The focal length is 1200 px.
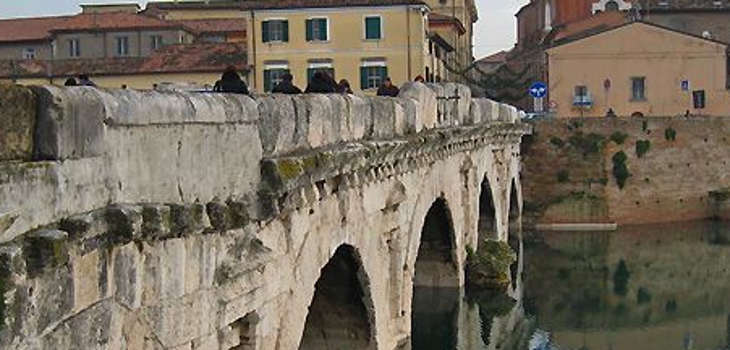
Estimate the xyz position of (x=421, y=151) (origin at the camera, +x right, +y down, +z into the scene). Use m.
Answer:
(0.82, -0.34, 17.39)

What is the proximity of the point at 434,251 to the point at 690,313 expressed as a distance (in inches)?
247

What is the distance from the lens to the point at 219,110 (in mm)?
8519

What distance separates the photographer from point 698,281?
1178 inches

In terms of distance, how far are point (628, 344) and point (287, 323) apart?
1455 cm

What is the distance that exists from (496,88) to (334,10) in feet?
57.5

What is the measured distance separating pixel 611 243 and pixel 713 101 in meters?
13.4

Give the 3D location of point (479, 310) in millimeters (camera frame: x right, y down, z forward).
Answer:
(2345, 2758, 24447)

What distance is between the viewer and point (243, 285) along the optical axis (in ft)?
29.4

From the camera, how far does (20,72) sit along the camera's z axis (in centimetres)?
4031

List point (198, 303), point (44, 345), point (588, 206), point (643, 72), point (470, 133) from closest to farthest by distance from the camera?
point (44, 345)
point (198, 303)
point (470, 133)
point (588, 206)
point (643, 72)

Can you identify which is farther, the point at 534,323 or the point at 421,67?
the point at 421,67

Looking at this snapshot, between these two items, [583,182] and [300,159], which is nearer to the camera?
[300,159]

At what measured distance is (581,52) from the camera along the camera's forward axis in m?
46.2

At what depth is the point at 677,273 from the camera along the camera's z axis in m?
30.9

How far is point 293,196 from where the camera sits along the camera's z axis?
10345 millimetres

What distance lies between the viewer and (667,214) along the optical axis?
39706 millimetres

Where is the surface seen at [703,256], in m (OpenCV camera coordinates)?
(9.36, 2.26, 33.12)

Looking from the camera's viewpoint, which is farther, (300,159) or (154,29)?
(154,29)

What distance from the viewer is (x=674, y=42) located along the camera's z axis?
4597 cm

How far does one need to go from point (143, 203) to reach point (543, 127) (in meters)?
34.0

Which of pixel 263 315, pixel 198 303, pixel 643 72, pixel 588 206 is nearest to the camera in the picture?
pixel 198 303

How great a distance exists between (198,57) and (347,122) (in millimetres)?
28236
